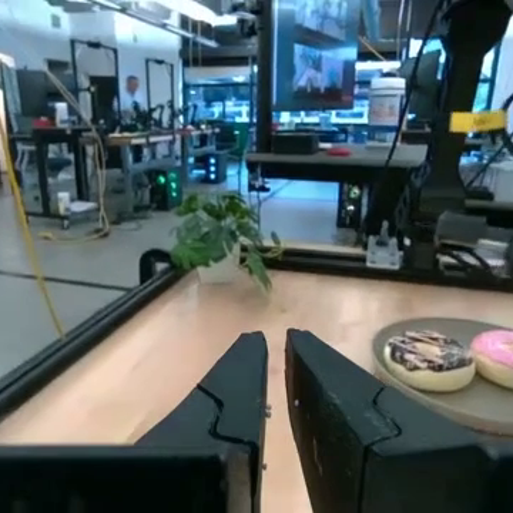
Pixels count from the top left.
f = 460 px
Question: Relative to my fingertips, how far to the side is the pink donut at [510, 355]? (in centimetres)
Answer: right by 24.2 cm

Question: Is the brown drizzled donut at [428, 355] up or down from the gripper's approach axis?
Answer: down

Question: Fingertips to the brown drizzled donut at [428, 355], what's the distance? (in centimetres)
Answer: 36.0 cm

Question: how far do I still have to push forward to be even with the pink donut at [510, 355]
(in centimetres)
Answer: 26.1 cm

